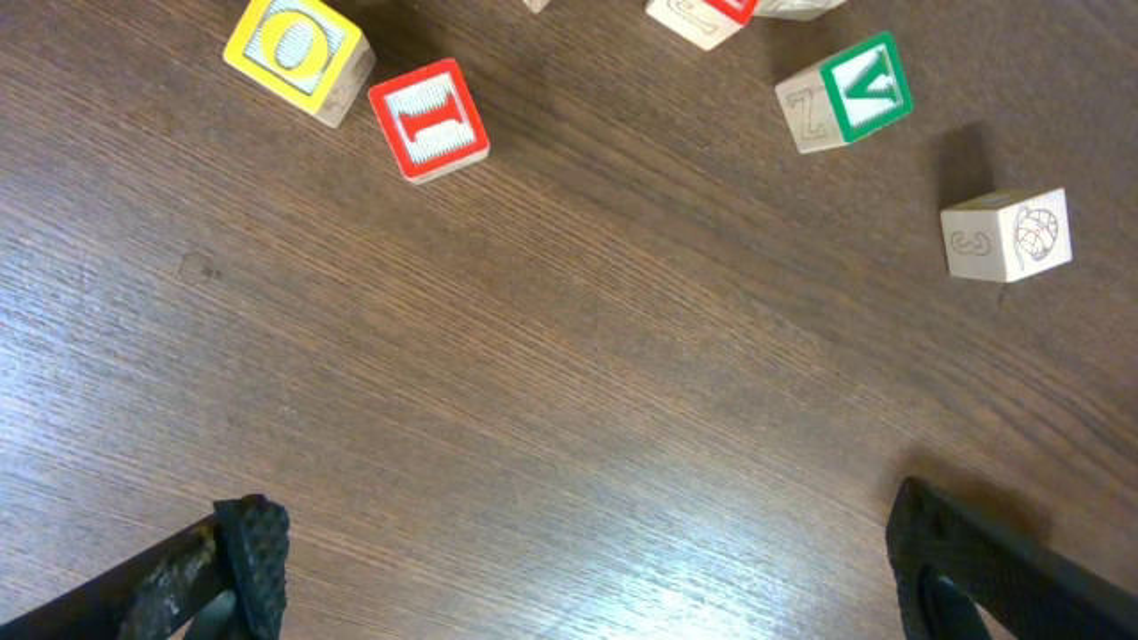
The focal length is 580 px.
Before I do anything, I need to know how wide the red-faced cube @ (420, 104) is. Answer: about 1.2 in
